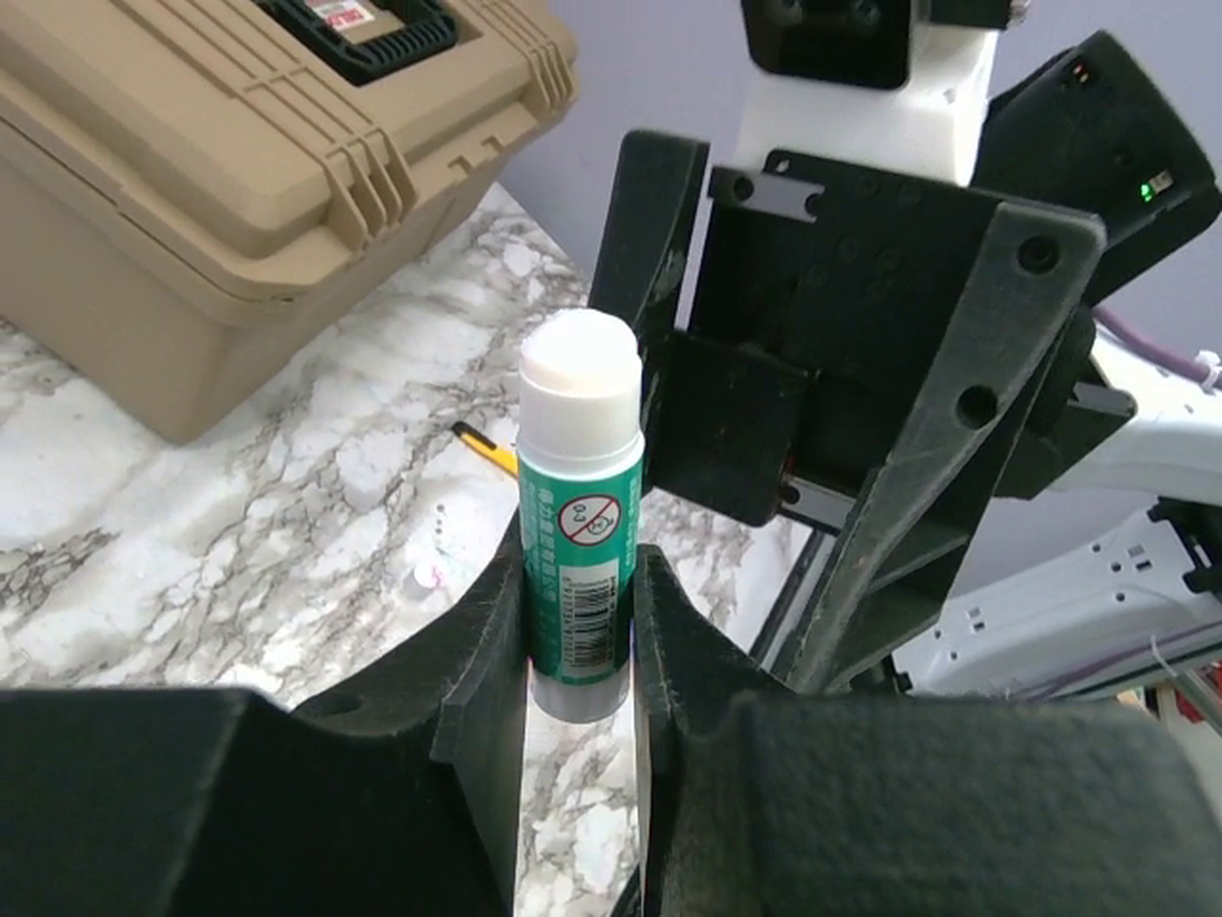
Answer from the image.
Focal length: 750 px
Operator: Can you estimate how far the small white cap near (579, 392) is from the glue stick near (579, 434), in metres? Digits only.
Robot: 0.007
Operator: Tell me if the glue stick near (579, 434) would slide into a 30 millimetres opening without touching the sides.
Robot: yes
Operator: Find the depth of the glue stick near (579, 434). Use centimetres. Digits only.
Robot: 10.6
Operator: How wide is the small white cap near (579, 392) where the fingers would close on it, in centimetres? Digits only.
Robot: 1.7
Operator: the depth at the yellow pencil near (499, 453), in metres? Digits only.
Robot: 0.626
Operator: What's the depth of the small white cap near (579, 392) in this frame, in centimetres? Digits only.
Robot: 10.2
